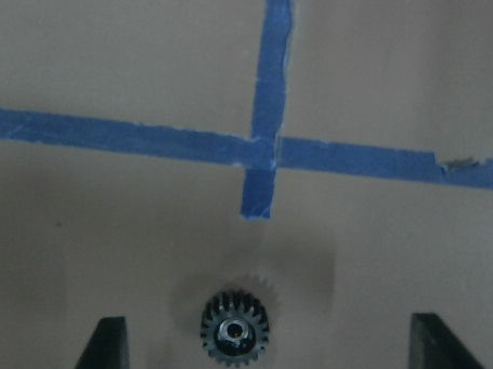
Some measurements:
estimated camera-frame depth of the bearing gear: 16.3 cm
